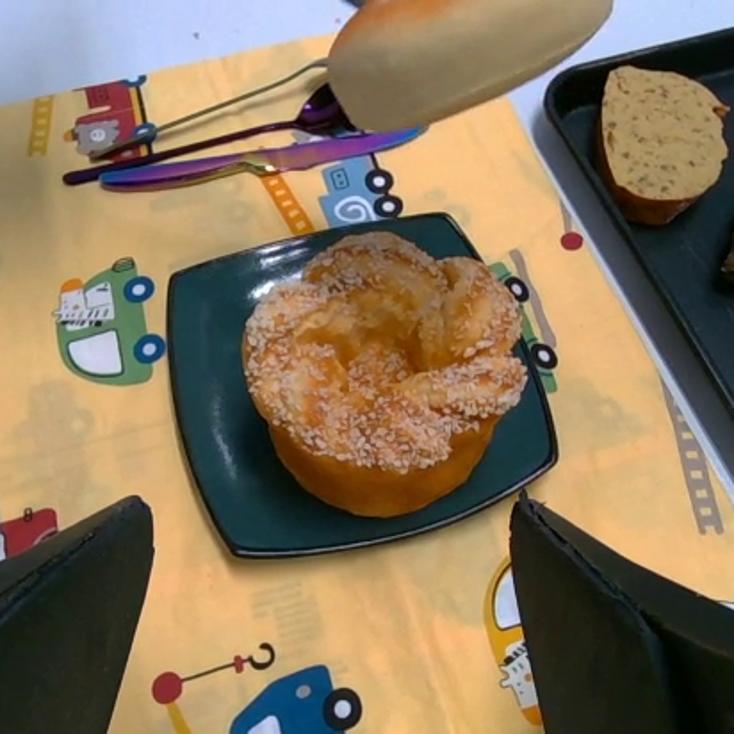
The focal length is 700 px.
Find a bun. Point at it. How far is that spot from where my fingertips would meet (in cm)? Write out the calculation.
Where the fingertips would meet: at (330, 516), depth ~ 14.9 cm
Bun: at (387, 366), depth ~ 31.4 cm
Forward = object depth - fingertip depth = 31.4 - 14.9 = 16.5 cm
Right of the fingertips ~ 1.8 cm
Down from the fingertips ~ -4.9 cm
Distance = sqrt(forward**2 + right**2 + down**2) = sqrt(16.5**2 + 1.8**2 + (-4.9)**2) = 17.3 cm
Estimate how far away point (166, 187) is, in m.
0.45
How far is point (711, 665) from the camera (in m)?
0.07
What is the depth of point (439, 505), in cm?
33.8
